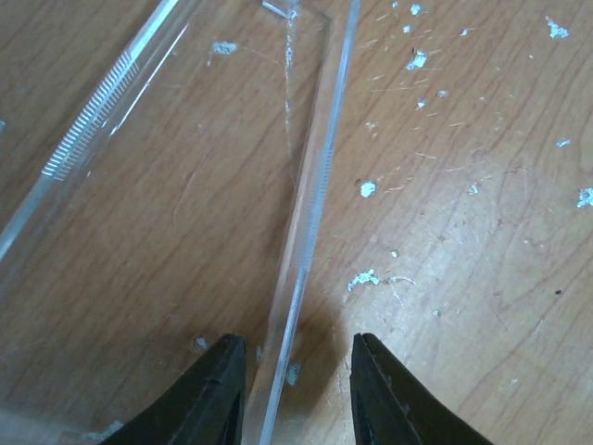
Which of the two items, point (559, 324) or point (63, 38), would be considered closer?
point (63, 38)

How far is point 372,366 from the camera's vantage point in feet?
0.240

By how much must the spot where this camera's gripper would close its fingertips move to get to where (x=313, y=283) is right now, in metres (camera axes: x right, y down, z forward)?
(0.004, -0.018, 0.008)

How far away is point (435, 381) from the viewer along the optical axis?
109 millimetres

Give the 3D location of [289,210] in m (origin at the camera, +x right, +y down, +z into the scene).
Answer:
(-0.001, -0.004, 0.102)

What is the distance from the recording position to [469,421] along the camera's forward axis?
111mm

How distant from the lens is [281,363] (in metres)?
0.102

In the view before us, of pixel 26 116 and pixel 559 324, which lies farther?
pixel 559 324

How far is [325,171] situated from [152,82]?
5.3cm

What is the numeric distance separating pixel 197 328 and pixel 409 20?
10.7 cm

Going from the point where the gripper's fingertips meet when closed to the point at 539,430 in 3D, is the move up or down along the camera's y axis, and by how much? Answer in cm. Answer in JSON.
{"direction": "down", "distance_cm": 3.2}

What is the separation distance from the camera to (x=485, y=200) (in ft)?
0.364

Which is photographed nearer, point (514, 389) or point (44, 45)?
point (44, 45)

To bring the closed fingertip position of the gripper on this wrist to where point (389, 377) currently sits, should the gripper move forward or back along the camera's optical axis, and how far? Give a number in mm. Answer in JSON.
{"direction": "back", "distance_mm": 28}

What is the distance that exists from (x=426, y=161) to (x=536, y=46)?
0.052 meters

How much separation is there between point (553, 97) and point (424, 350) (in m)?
0.089

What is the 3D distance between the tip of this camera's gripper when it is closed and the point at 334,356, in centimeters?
1.4

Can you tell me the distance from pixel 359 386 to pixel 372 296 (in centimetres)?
2.7

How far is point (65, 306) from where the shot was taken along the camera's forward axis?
9.4cm

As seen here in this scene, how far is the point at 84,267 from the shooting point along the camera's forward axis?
0.309ft

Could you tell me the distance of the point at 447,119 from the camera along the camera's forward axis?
0.109 meters

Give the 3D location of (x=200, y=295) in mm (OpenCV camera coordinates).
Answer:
(-25, 20, 99)

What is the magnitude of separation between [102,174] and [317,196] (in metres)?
0.058

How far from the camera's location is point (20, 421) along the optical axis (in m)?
0.093

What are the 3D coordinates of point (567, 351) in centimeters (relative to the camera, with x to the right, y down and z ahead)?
(8.9, 4.1, 11.6)
